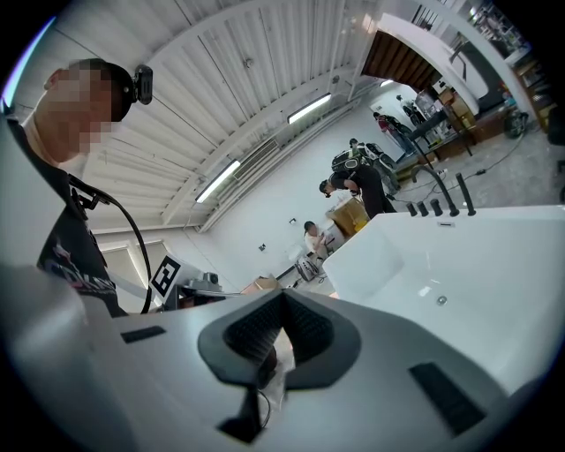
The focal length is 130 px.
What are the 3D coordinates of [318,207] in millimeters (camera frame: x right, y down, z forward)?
(882, -381, 3262)

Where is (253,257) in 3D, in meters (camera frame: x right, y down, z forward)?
(-0.774, 0.936, 3.465)

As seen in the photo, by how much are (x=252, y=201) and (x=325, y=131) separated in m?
2.787

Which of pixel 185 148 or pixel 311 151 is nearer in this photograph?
pixel 185 148

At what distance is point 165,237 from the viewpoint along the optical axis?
2256 millimetres

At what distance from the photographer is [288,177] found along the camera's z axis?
3.330 metres

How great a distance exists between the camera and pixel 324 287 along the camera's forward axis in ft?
6.399

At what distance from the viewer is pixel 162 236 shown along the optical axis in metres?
2.220

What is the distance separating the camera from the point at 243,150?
2440 millimetres

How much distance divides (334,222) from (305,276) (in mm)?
1263

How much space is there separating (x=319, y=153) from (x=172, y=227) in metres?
3.907

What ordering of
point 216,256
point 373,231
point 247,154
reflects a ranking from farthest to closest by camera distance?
1. point 216,256
2. point 247,154
3. point 373,231

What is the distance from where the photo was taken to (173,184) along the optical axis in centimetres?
182.1

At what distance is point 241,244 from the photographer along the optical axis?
3492 millimetres

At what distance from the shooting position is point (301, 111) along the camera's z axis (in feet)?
6.564

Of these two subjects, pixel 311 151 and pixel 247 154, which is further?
pixel 311 151

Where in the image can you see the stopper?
(440, 300)

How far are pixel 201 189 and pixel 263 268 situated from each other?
243.6 cm
